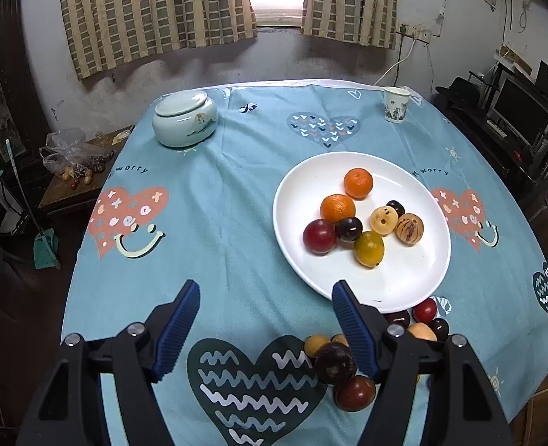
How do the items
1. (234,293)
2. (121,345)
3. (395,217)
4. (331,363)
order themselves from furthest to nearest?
(395,217) → (234,293) → (331,363) → (121,345)

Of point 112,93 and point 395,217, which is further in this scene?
point 112,93

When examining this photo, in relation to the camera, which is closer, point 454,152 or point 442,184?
point 442,184

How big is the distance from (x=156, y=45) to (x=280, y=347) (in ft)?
3.545

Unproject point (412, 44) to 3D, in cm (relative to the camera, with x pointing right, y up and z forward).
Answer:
(75.2, 94.6, 82.2)

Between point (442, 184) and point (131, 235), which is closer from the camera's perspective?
point (131, 235)

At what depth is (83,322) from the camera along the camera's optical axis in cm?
21.2

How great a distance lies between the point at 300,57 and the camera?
3.026 feet

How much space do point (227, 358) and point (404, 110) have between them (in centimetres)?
61.6

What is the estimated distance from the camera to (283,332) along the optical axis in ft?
0.754

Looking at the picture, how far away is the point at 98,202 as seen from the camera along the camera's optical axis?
0.325m

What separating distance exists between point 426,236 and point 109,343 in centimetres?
36.7

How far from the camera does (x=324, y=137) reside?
1.460 feet

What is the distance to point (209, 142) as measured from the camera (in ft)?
1.396

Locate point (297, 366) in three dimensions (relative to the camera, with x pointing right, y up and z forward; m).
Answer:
(0.025, -0.146, 0.208)

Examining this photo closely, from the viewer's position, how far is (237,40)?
0.820 meters

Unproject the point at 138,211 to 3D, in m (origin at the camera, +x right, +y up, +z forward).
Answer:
(-0.207, 0.018, 0.320)

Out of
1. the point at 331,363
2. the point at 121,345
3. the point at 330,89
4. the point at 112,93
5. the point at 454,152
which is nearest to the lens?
the point at 121,345

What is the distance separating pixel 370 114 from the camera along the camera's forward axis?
1.662 feet

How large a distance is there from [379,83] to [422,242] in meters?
1.122

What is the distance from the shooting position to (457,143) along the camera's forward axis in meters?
0.447

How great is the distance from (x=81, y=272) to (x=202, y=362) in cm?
22.0

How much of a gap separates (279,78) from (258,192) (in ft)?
3.070
